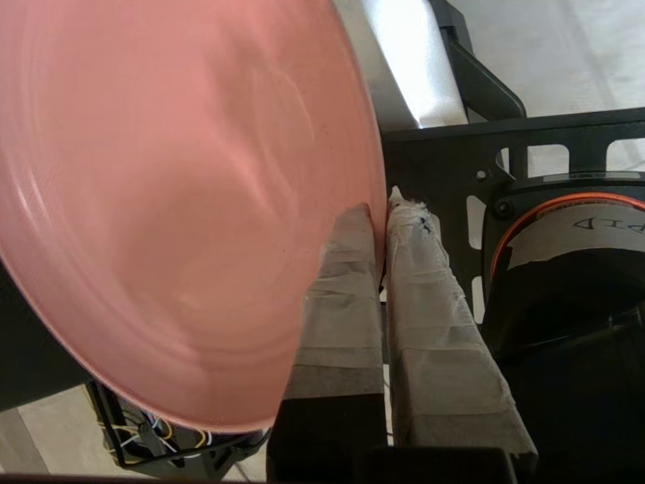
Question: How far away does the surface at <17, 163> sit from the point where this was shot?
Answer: Close to 19.8 cm.

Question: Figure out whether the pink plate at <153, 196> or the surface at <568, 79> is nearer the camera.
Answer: Looks like the pink plate at <153, 196>.

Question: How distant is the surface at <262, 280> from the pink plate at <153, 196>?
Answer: They're about 6.1 cm apart.

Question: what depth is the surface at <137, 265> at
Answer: 21.2 cm from the camera.

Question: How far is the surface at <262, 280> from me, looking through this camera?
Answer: 19.2 cm from the camera.

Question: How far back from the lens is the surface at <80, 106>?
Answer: Roughly 19.4 cm.

